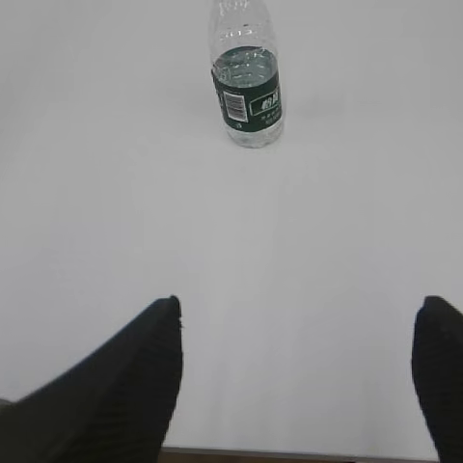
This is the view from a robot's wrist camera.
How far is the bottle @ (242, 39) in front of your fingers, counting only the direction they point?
0.324 metres.
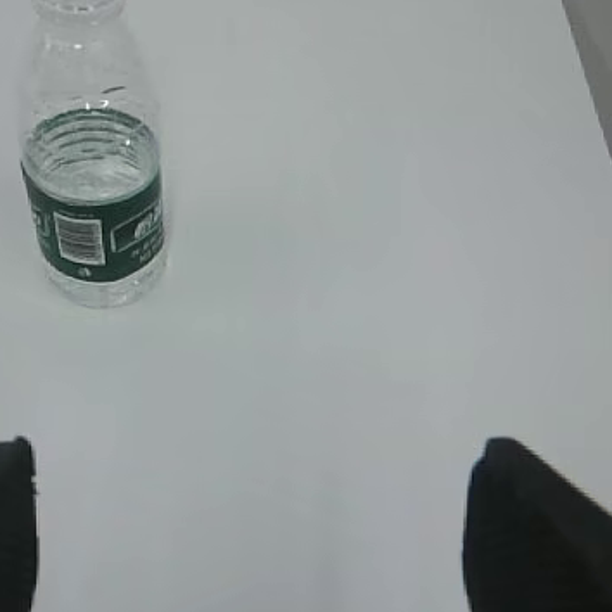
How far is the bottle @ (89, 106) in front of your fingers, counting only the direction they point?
0.234 metres.
